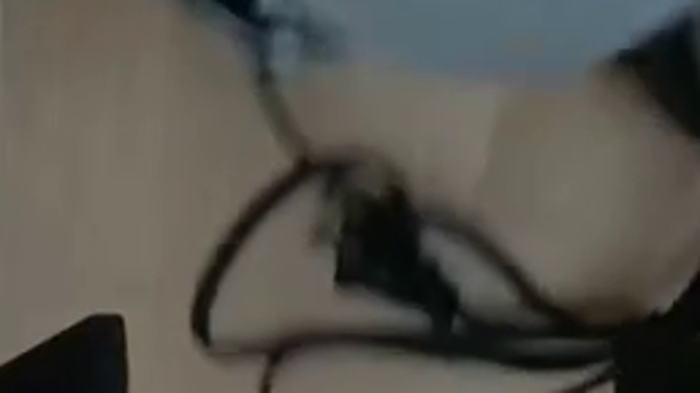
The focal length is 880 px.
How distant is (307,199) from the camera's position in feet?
0.769

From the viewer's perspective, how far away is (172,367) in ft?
0.807

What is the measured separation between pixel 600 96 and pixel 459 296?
67 millimetres

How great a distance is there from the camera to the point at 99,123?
0.709 ft

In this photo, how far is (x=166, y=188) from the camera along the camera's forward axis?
22.6cm

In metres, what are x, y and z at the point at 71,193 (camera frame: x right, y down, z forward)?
(-0.072, -0.001, 0.221)

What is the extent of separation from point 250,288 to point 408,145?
0.058 meters

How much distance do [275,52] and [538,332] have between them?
0.115 metres

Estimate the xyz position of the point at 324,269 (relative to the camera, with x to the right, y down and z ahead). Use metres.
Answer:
(-0.008, 0.020, 0.243)

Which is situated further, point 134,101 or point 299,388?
point 299,388

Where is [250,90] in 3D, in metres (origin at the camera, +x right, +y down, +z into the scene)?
(-0.025, -0.027, 0.221)

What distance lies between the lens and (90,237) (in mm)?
226

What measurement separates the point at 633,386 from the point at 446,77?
0.133 metres

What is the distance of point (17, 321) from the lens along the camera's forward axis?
23.1 cm

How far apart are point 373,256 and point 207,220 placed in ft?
0.153

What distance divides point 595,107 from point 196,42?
10.7 centimetres

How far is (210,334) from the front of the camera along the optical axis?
24.4 centimetres

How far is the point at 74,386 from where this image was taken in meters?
0.084

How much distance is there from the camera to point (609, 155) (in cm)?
24.6
